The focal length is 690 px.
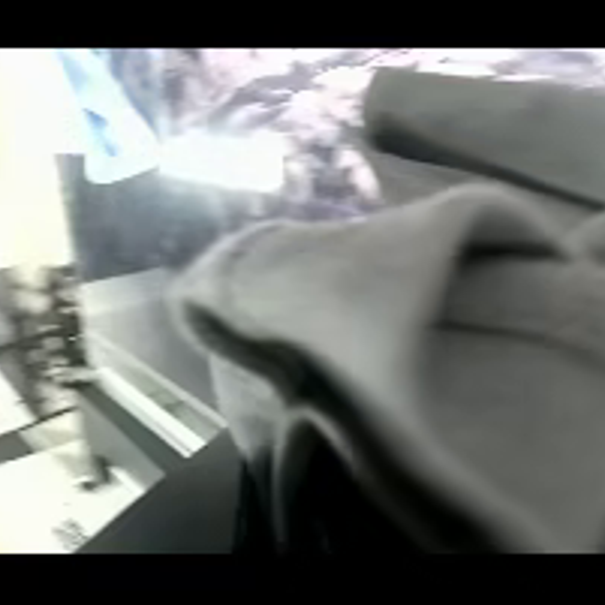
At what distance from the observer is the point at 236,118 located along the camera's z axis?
55.2cm

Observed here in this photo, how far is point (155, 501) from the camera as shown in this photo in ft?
0.365

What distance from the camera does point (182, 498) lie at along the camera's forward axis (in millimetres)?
112

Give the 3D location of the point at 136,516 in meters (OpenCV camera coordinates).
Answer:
(-0.026, 0.033, 0.105)

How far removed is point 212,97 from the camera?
0.575 metres

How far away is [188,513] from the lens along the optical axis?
10.7 centimetres

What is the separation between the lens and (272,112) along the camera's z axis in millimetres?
511

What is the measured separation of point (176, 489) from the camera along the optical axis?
4.56 inches

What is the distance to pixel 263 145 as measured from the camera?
20.80 inches

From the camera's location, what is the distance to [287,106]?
19.49 inches
